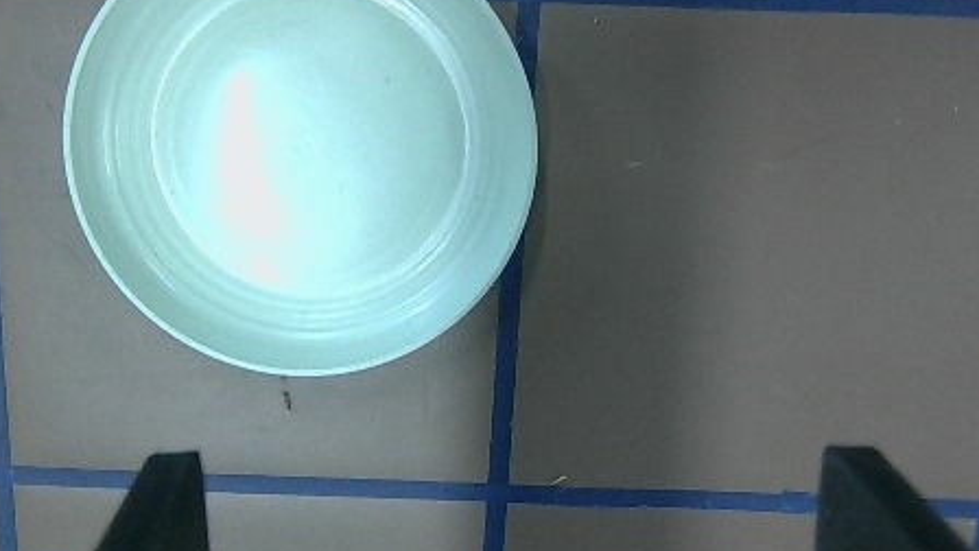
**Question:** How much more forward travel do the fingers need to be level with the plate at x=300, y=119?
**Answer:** About 29.6 cm.

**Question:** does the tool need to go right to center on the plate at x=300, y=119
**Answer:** No.

